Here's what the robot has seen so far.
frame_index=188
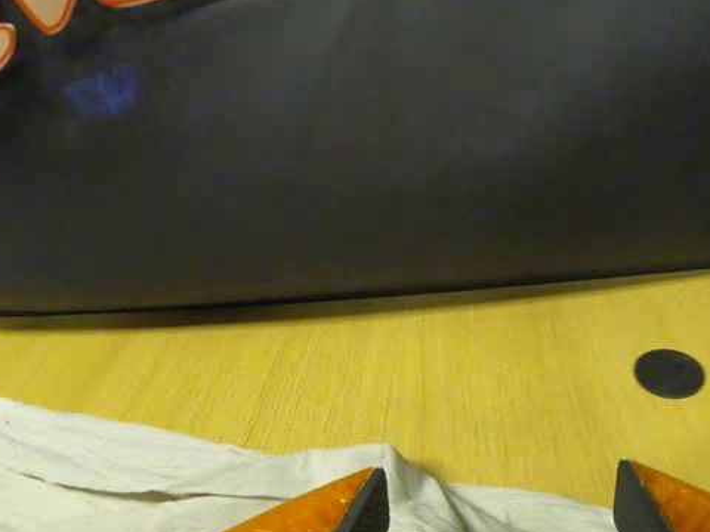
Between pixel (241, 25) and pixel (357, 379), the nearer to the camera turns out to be pixel (241, 25).
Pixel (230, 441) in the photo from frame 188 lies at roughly 0.313 meters from the camera.
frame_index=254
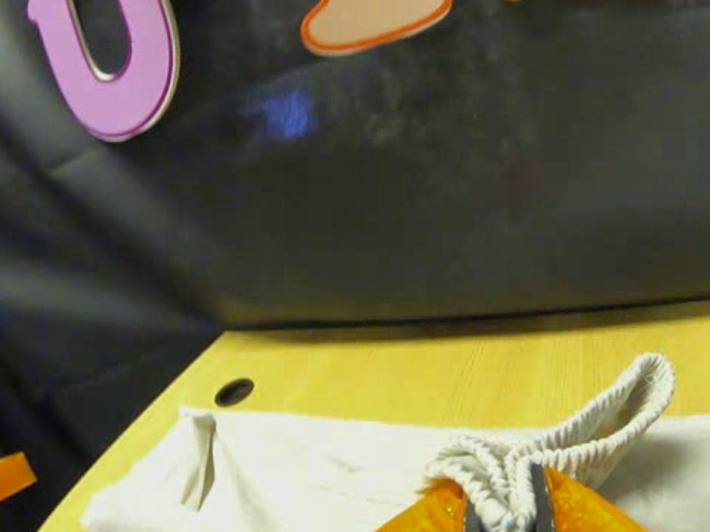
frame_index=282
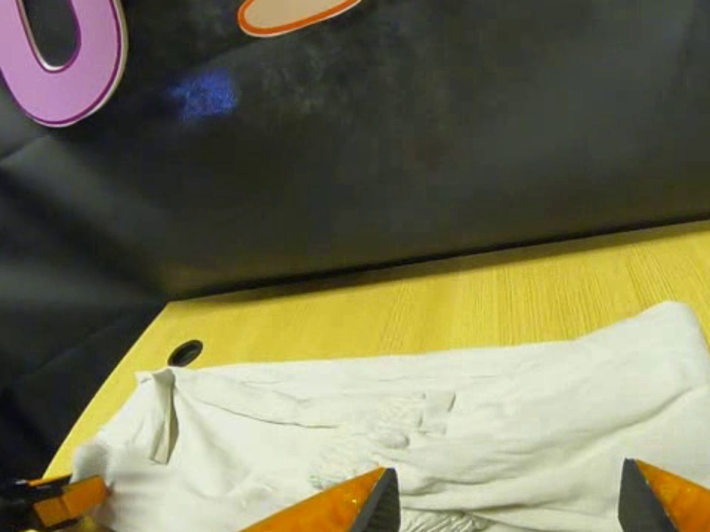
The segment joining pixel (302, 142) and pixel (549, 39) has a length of 0.278 meters.
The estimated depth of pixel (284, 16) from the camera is 0.407 meters.
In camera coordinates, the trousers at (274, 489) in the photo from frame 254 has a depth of 0.347 meters.
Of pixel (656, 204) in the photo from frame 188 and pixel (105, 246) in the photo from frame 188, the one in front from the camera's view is pixel (656, 204) in the photo from frame 188.
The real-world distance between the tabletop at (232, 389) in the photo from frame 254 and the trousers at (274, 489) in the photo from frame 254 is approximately 0.229 meters.
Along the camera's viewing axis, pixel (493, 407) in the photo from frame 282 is 0.323 meters out.
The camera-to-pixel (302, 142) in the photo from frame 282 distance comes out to 0.496 meters.
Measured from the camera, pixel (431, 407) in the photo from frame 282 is 0.375 meters away.
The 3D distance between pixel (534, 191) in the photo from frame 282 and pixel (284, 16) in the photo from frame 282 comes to 0.338 meters.
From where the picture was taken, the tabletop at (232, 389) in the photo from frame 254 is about 0.559 meters away.
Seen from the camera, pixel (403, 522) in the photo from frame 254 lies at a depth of 0.107 meters.
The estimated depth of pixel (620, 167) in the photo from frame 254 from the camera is 0.353 meters.
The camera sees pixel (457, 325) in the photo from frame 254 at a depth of 0.534 meters.
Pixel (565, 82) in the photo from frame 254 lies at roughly 0.336 meters from the camera.
